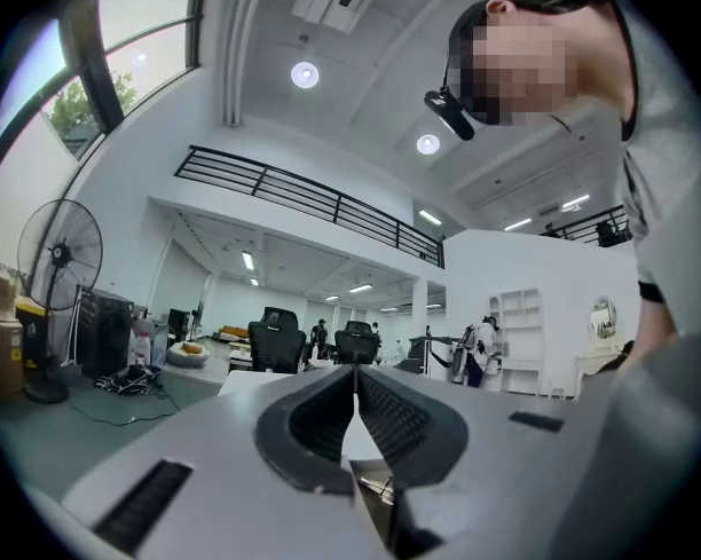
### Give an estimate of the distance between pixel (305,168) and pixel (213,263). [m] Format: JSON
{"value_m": 4.526}

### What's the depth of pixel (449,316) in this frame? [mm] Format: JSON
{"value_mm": 3610}

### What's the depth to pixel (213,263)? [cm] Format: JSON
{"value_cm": 495.6}

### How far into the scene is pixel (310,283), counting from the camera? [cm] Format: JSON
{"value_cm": 553.3}

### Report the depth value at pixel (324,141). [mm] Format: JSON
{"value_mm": 3186}

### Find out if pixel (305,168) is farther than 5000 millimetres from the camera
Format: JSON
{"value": false}

